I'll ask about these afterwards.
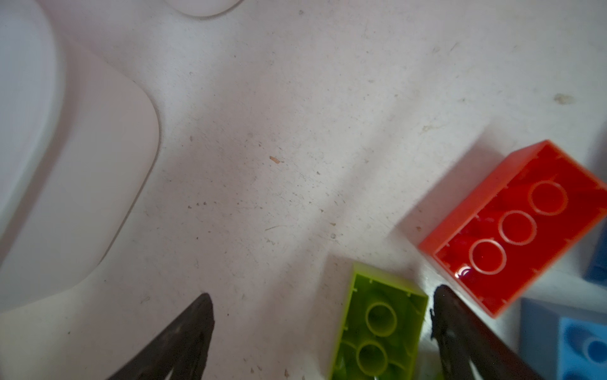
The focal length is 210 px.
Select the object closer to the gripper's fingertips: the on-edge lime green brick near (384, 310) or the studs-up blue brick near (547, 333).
on-edge lime green brick
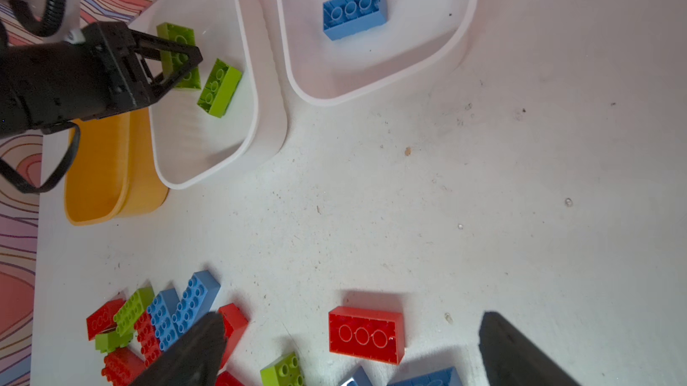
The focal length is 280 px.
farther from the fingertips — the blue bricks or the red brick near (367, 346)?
blue bricks
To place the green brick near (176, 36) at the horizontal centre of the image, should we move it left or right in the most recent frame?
right
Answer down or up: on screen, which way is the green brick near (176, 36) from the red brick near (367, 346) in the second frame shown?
up
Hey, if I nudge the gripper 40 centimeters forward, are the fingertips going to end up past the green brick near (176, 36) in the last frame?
yes
